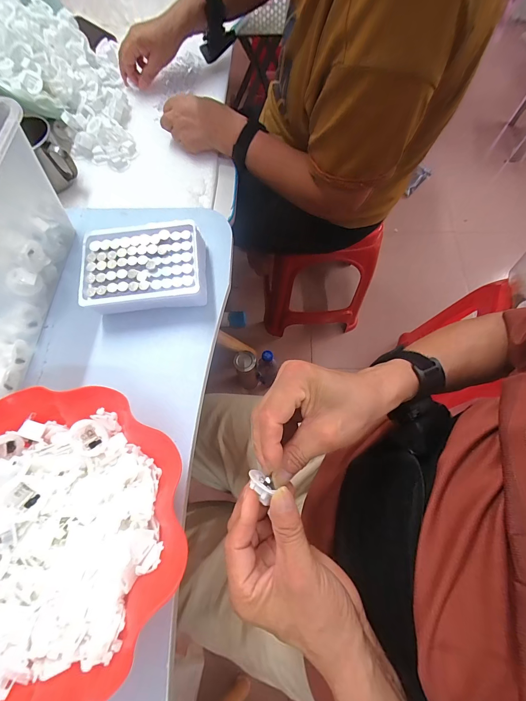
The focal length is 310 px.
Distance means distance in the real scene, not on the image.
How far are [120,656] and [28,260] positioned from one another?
365 mm

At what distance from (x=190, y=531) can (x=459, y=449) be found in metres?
0.37

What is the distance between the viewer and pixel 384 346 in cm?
126.8

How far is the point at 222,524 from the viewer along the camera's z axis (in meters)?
0.44

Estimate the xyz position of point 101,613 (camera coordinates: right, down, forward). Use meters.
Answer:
(-0.119, 0.194, 0.230)

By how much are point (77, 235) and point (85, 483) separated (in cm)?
32.5

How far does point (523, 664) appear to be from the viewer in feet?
0.59

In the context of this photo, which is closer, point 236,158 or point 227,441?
point 227,441

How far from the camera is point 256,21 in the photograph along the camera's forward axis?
0.84 meters

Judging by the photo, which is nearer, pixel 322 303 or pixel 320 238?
pixel 320 238

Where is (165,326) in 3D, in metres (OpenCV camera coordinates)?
(-0.114, -0.028, 0.366)

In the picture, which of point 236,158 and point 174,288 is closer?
point 174,288

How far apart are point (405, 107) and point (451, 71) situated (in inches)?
3.65

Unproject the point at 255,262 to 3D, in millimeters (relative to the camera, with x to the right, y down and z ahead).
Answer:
(-22, -260, 925)

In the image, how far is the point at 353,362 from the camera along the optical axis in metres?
1.19

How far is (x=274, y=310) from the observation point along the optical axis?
39.58 inches

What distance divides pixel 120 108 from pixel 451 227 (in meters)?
1.28

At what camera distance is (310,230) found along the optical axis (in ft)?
2.17

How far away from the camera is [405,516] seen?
0.28 meters

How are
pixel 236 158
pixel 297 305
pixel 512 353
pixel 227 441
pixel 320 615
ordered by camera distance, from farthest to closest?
pixel 297 305, pixel 236 158, pixel 227 441, pixel 512 353, pixel 320 615

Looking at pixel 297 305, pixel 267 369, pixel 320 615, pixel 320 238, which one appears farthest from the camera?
pixel 297 305

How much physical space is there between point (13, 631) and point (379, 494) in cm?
31.4

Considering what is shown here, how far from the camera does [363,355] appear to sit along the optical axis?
120.1 centimetres
